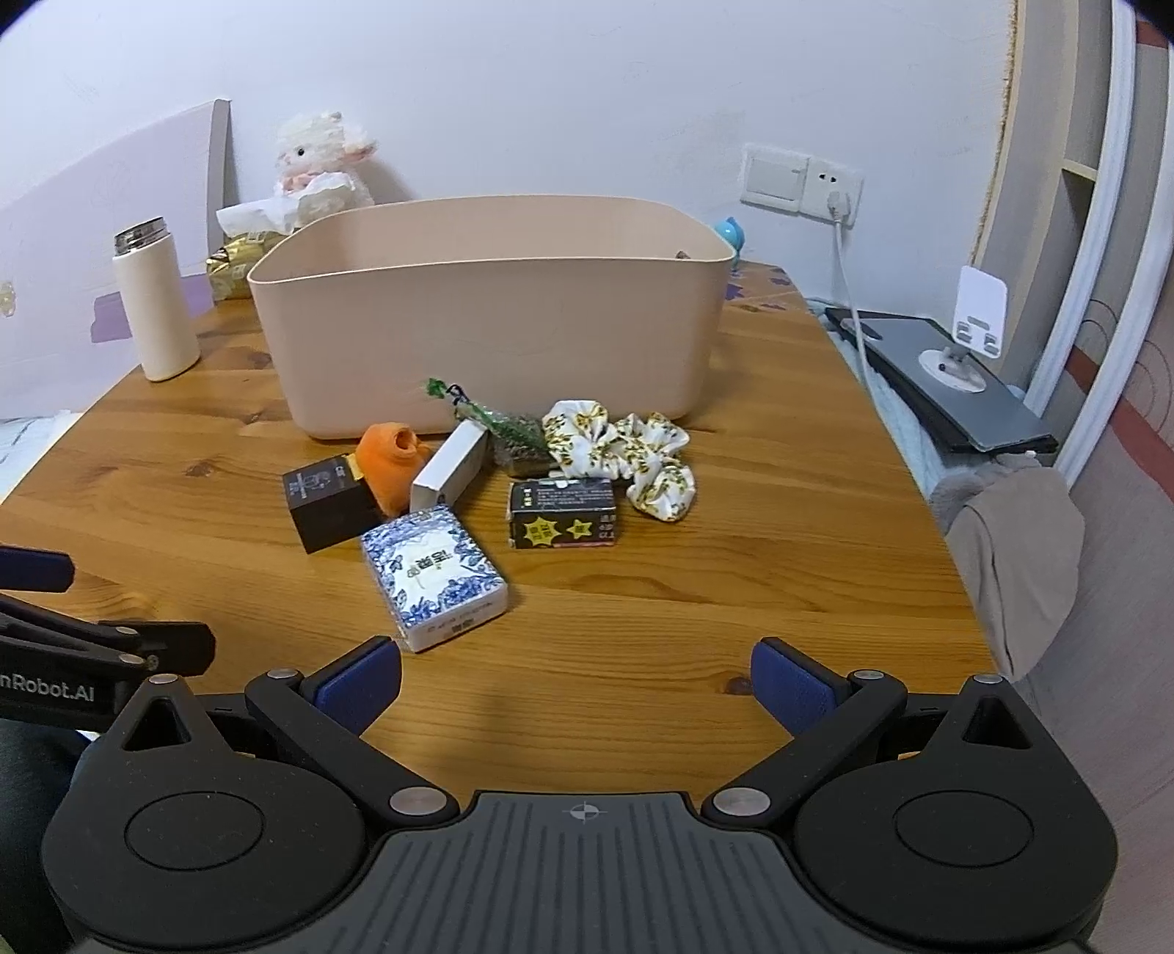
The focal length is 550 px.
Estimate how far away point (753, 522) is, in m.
0.295
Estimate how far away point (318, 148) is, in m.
0.531
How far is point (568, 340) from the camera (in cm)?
29.2
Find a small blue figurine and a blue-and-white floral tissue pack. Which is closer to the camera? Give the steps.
Small blue figurine: at (731, 227), depth: about 60.7 cm
Blue-and-white floral tissue pack: at (442, 588), depth: about 22.1 cm
Comparison: 22.1 < 60.7
Answer: blue-and-white floral tissue pack
